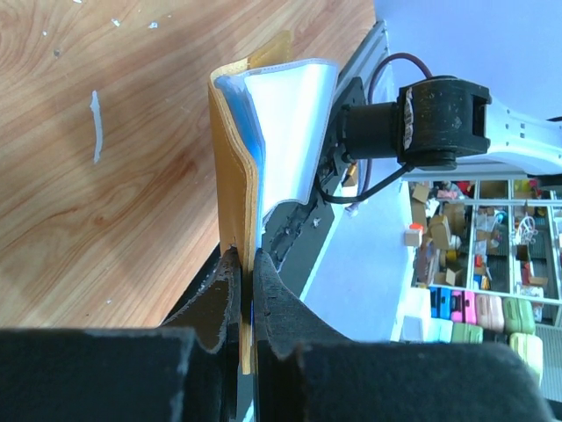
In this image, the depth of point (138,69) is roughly 0.197 m.
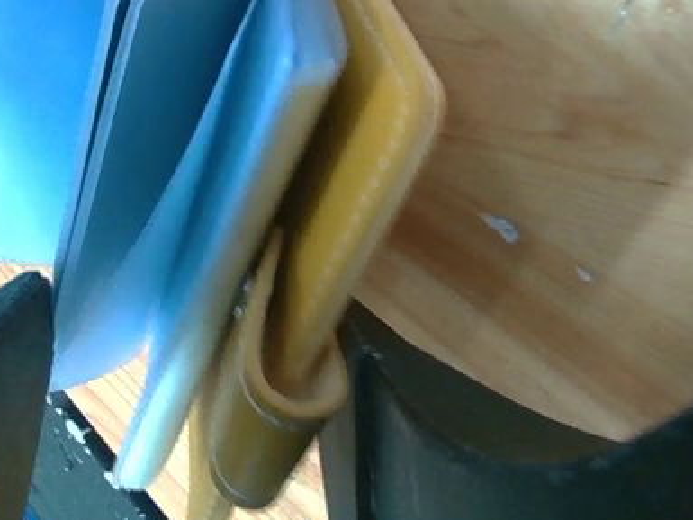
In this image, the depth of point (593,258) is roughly 0.133 m.
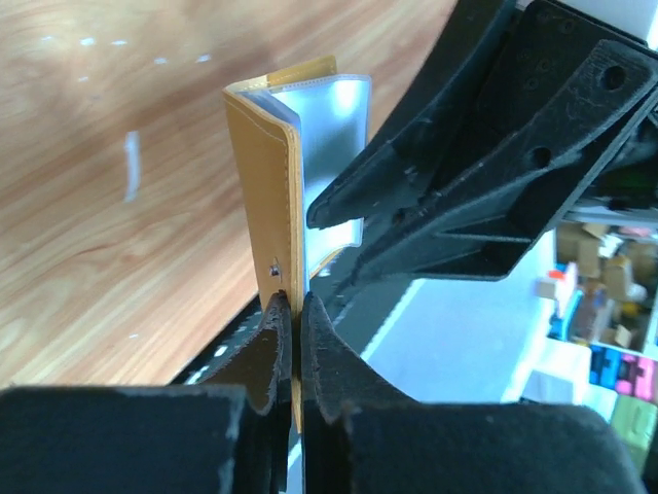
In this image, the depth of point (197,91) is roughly 0.233 m.
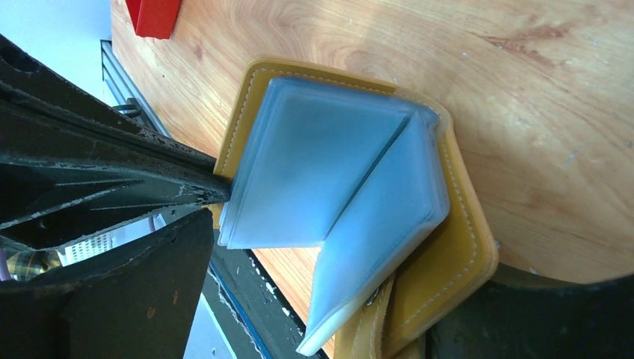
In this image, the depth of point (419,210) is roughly 0.083 m.
